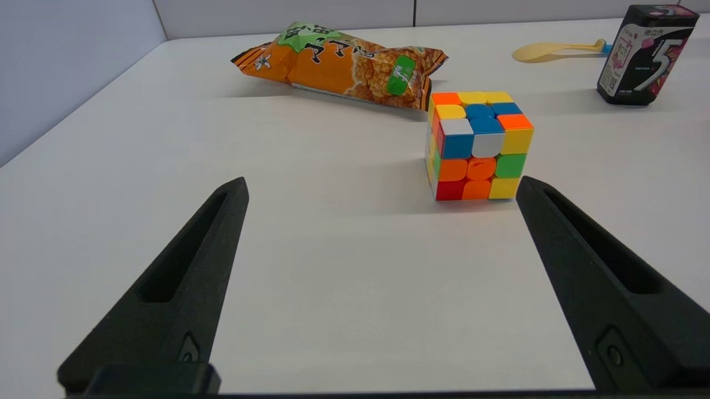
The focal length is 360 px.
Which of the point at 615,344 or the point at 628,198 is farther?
the point at 628,198

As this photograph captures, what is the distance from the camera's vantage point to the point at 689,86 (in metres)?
0.376

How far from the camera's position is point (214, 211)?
102mm

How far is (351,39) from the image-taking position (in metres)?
0.373

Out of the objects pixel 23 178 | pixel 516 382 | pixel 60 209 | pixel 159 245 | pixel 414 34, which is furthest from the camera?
pixel 414 34

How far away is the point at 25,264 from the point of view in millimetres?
231

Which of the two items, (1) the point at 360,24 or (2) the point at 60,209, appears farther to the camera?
(1) the point at 360,24

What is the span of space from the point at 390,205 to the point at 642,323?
0.193 meters

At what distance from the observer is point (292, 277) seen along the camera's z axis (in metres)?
0.212

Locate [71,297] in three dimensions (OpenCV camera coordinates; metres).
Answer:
(-0.170, 0.055, 0.209)

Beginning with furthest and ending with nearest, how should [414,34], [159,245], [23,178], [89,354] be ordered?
[414,34] > [23,178] > [159,245] > [89,354]

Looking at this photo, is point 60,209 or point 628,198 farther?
point 60,209

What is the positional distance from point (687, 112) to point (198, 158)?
17.84 inches

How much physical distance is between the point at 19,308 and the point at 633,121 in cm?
48.7

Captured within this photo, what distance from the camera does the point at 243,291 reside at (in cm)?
20.6

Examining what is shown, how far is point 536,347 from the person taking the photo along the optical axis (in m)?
0.173

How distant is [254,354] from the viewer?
178mm

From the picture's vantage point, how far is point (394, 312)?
19.2cm

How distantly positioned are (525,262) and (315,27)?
0.327 metres

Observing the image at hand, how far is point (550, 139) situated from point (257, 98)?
0.990 ft

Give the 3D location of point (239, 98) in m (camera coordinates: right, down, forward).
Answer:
(-0.137, -0.120, 0.403)

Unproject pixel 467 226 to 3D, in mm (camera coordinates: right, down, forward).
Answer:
(71, 15, 237)

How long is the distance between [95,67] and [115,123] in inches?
4.82
